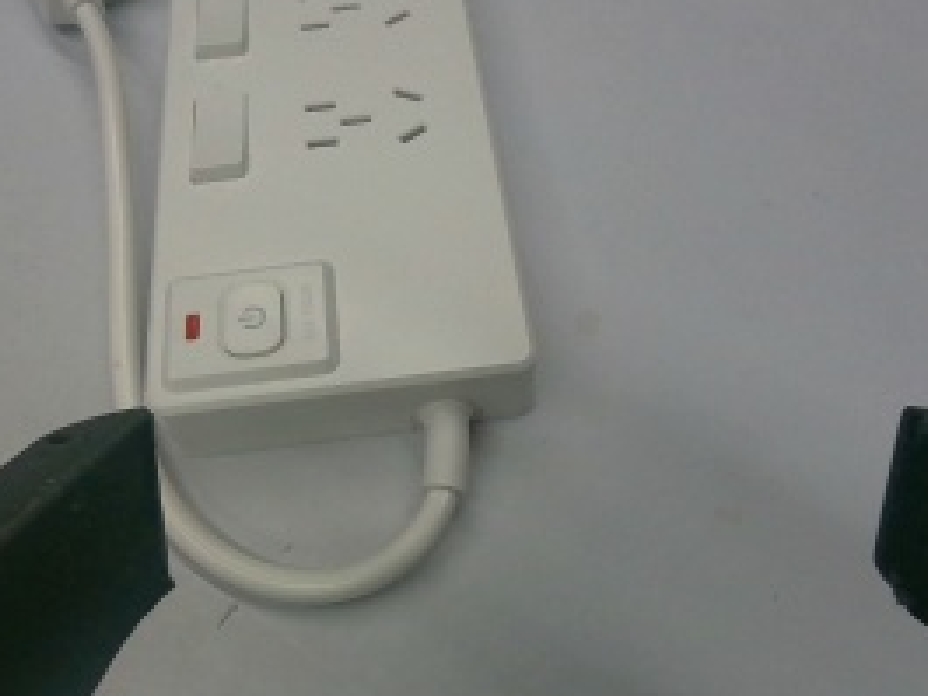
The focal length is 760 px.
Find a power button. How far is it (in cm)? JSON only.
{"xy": [250, 320], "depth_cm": 16.9}
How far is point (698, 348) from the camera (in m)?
0.192
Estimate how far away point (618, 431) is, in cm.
18.3
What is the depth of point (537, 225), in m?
0.211
